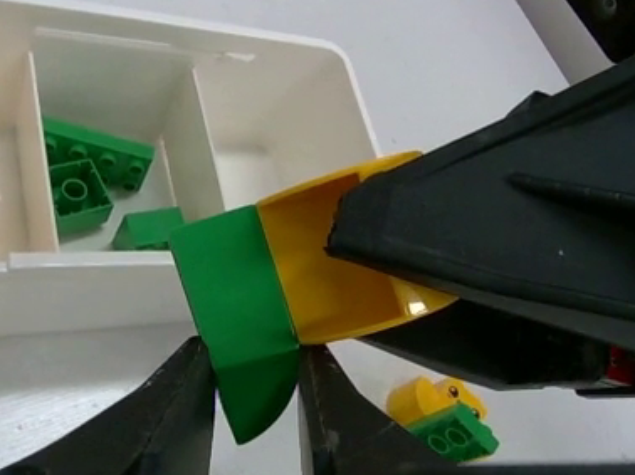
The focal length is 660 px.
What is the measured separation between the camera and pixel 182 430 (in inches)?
3.87

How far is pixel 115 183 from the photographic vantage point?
1.258ft

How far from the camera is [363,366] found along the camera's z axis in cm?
41.2

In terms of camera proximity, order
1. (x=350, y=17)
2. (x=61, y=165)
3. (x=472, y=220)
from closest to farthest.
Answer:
(x=472, y=220)
(x=61, y=165)
(x=350, y=17)

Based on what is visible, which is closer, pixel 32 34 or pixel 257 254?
pixel 257 254

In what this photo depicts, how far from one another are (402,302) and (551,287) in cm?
2.8

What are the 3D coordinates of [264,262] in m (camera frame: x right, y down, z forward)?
(-0.011, 0.005, 0.139)

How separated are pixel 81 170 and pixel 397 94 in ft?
0.966

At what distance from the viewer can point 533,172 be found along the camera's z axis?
132 mm

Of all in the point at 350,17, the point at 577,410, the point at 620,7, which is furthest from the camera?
the point at 350,17

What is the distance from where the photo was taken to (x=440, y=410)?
1.189 feet

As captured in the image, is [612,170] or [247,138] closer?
[612,170]

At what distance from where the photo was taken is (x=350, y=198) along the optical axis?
0.125m

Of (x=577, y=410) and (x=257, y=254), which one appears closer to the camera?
(x=257, y=254)

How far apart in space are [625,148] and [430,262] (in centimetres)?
4.9

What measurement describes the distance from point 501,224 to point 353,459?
6.5 cm

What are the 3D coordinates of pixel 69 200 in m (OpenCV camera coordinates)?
(-0.130, -0.019, 0.342)

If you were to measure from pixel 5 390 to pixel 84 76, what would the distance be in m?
0.169

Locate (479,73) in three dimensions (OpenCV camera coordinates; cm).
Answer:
(15.3, -15.5, 64.1)

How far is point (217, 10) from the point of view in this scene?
508 mm

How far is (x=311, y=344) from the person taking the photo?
13.6 centimetres

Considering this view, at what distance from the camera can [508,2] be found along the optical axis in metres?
0.736

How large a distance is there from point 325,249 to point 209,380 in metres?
0.035
